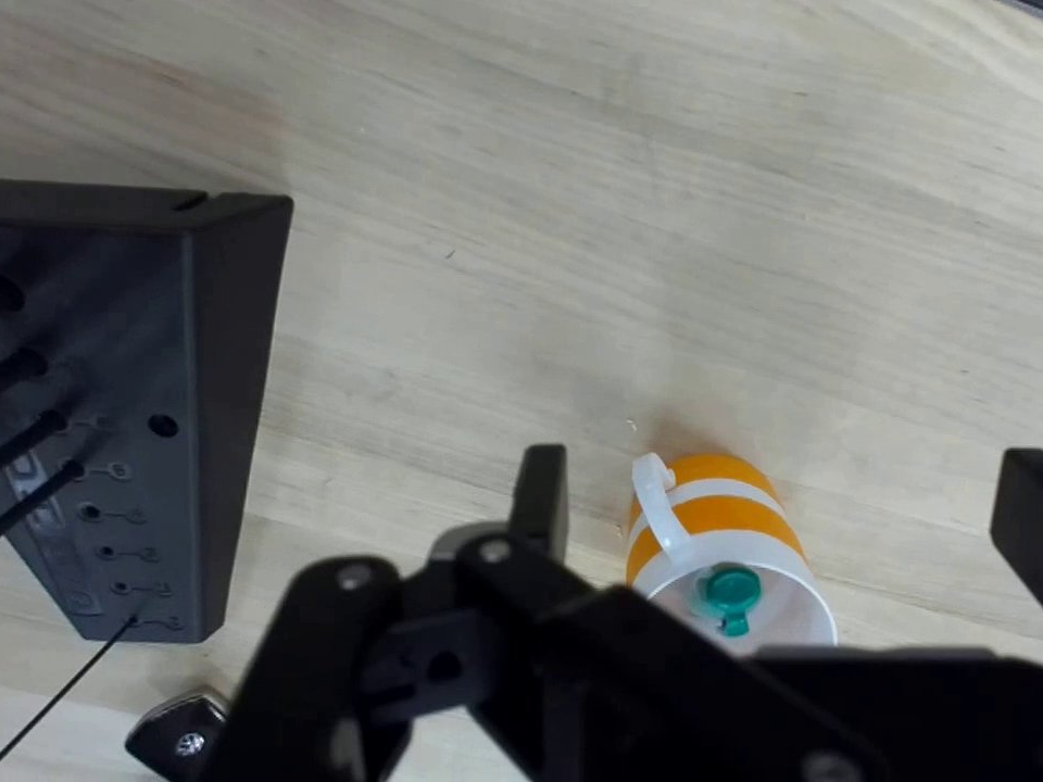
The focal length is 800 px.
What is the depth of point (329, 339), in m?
0.312
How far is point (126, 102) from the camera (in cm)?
27.7
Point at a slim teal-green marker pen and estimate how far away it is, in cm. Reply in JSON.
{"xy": [734, 592], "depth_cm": 26.2}
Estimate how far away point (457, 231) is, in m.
0.297
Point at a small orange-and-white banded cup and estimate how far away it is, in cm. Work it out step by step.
Position in the image: (729, 517)
Edges: (627, 552), (804, 552)
Apparent size = 804 − 627 = 177 px
Physical size ≈ 6.4 cm
Distance = focal length × physical size ÷ apparent size = 800 × 6.4 ÷ 177 = 28.9 cm
